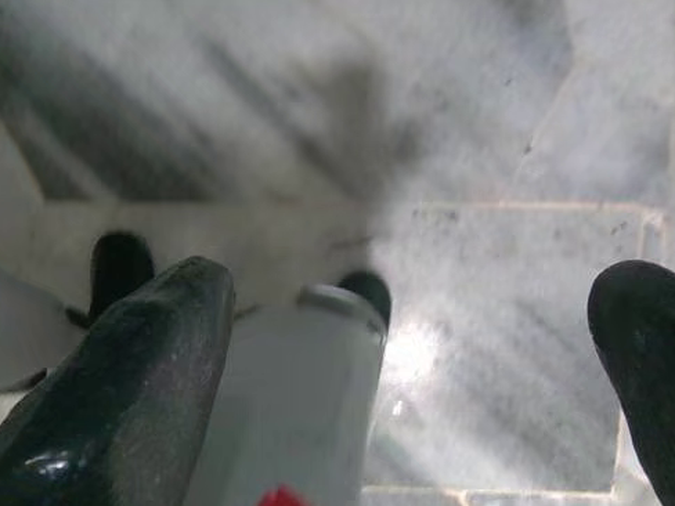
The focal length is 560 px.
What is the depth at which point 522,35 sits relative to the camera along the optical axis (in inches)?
22.99

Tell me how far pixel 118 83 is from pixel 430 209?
0.37 m

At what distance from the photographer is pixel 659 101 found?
0.58m

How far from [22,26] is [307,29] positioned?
320 millimetres

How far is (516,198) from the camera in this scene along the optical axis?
59.1cm

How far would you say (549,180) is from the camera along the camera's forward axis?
0.59 metres

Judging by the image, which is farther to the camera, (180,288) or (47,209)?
(47,209)

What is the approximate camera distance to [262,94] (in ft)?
2.02

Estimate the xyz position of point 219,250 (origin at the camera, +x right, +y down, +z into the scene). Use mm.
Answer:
(-130, -2, 629)

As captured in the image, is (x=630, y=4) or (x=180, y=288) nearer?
(x=180, y=288)

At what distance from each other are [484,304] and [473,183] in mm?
131

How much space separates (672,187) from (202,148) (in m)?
0.51

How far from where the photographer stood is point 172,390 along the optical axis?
0.07m

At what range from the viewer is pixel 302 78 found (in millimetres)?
610

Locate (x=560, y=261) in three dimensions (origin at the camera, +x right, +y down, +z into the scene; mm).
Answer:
(239, 10, 589)

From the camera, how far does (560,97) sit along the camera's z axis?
583mm

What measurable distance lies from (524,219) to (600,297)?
1.704 feet

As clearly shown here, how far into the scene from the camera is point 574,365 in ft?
1.95

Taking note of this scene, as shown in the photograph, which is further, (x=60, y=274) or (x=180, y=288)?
(x=60, y=274)

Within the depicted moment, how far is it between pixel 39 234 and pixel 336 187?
33.9 centimetres

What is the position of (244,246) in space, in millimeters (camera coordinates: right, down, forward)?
(-102, -7, 626)
